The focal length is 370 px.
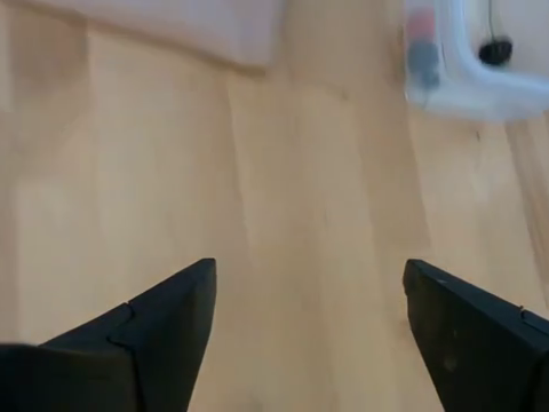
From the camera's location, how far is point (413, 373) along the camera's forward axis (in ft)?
0.871

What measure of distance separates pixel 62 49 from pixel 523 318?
296mm

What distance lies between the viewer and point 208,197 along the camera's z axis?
10.17 inches

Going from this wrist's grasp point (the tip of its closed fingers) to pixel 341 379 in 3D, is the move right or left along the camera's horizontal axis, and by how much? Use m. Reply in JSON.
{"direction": "right", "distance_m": 0.036}

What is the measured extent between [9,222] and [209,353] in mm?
149

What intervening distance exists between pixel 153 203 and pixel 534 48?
0.350 meters

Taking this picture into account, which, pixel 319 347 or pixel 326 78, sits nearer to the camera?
pixel 319 347

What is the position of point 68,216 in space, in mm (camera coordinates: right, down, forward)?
(-132, 7, 235)

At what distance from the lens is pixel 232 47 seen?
0.267m

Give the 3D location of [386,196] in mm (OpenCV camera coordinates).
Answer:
(87, -8, 291)

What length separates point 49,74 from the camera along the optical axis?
24.8cm

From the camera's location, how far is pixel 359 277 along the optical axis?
0.272 metres

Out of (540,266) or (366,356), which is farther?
(540,266)

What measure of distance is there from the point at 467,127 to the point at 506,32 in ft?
0.353

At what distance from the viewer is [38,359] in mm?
39

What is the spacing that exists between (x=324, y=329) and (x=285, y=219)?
3.22 inches

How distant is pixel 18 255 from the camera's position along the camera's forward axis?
22.5 cm

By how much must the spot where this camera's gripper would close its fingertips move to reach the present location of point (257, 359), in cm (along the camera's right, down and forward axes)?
(-2.1, 8.2, 13.5)

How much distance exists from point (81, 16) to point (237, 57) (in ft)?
0.360

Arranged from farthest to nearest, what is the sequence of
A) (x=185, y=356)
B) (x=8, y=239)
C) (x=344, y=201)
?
(x=344, y=201) > (x=8, y=239) > (x=185, y=356)

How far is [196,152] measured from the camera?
26.2 centimetres

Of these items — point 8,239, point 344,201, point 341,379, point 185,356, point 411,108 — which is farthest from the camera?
point 411,108

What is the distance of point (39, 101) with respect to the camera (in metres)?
0.244

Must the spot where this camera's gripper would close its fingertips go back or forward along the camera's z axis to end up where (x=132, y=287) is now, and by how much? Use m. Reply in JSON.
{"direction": "forward", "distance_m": 0.126}

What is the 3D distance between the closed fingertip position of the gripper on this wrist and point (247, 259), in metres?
0.150

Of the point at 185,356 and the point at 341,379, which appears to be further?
the point at 341,379

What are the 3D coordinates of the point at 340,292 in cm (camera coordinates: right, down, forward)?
(4.7, 6.2, 26.6)
